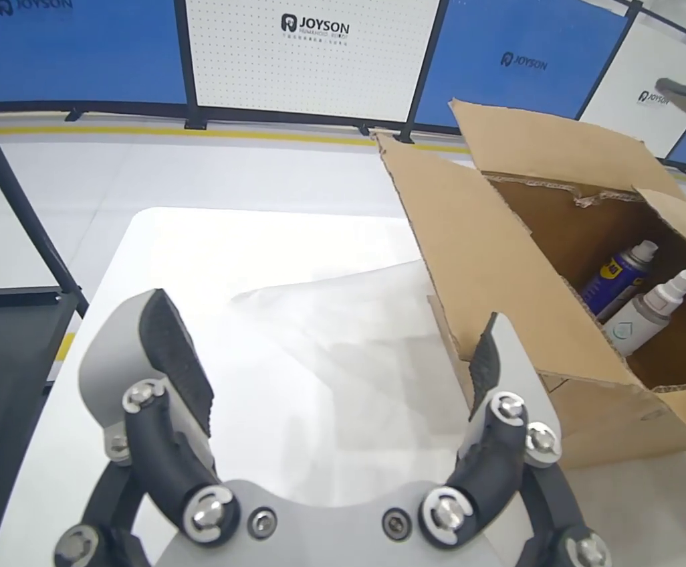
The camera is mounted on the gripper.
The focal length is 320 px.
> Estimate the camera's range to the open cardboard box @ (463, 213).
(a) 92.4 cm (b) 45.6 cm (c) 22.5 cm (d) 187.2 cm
(c)
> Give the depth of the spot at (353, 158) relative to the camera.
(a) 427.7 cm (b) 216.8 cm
(b)
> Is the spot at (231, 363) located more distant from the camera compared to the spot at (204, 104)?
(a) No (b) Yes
(a)
